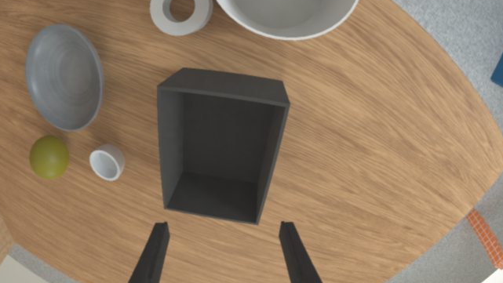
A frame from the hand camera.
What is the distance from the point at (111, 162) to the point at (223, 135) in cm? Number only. 17.1
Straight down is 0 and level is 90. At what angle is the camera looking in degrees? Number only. 29
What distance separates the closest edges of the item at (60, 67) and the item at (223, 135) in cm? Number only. 8.1
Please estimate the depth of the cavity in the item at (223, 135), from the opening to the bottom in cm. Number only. 6.9
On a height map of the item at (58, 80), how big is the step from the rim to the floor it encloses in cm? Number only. 3.2
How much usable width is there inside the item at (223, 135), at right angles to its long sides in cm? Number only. 9.9
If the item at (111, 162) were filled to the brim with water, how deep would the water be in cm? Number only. 1.8
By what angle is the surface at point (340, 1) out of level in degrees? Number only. 89
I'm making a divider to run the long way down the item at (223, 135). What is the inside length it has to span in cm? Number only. 13.1
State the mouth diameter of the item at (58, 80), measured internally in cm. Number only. 13.1
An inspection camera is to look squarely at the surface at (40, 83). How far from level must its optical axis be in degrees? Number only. 49
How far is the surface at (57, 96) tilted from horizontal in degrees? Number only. 29
